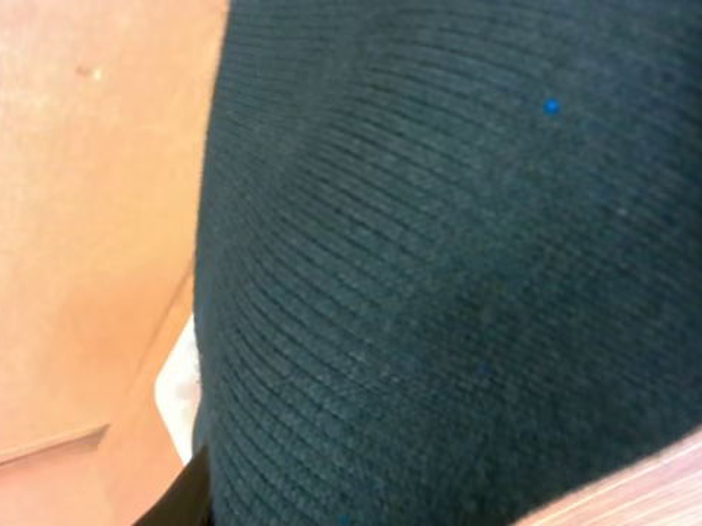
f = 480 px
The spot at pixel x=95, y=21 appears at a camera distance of 391 mm.
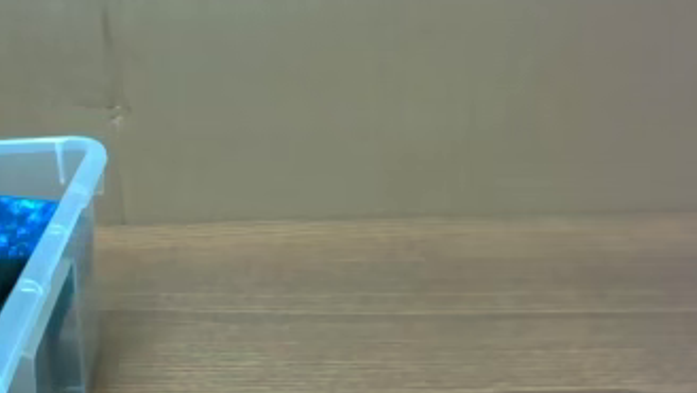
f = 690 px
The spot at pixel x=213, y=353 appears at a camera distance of 436 mm.
